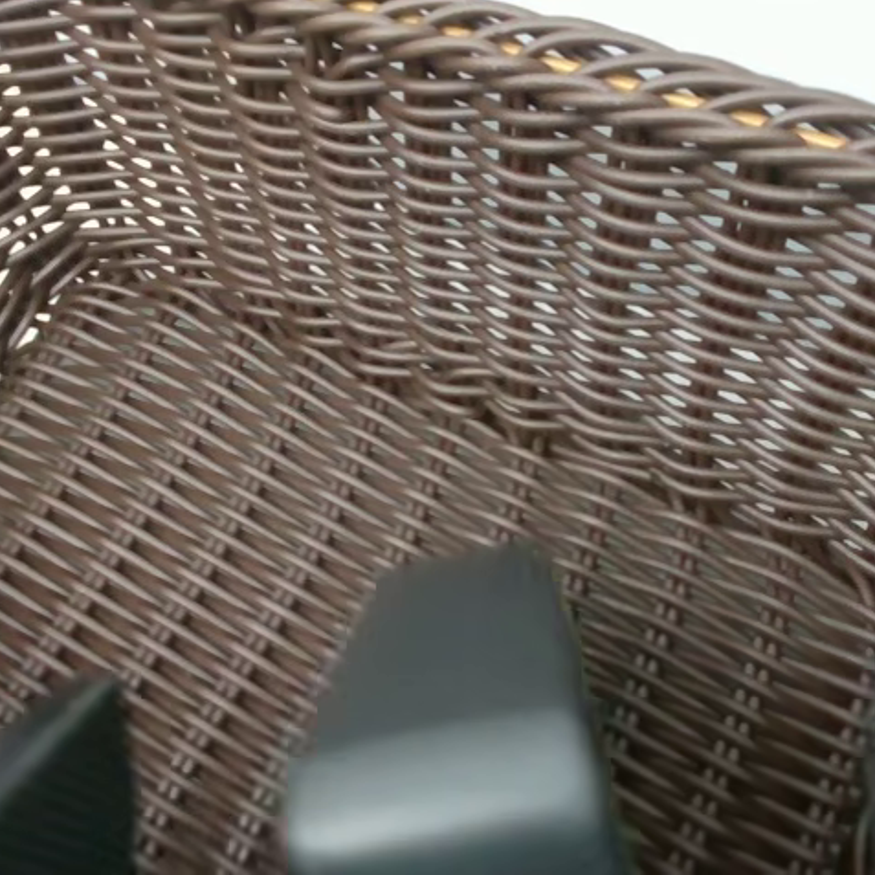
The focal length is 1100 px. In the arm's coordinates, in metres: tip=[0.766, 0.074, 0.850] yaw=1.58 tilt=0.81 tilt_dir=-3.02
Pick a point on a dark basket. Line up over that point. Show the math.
Dark basket: at (283, 296)
Going straight down, the gripper lands at: (561, 833)
Gap right in the picture ≈ -0.069 m
Gap up in the picture ≈ 0.138 m
Picture right, in the arm's axes = (cos(yaw), sin(yaw)) = (cos(1.58), sin(1.58)) = (-0.009, 1.000)
Picture up, in the arm's axes = (-sin(yaw), cos(yaw)) = (-1.000, -0.009)
Move = gap right × picture right + gap up × picture up = -0.069 × (-0.009, 1.000) + 0.138 × (-1.000, -0.009) = (-0.137, -0.070) m
Target = tip + move = (0.766, 0.074) + (-0.137, -0.070) = (0.629, 0.004) m
Length of the move = √((-0.137)² + (-0.070)²) = 0.154 m
Lined up to begin with (within 0.02 m)? 0.154 ≥ 0.02, so no
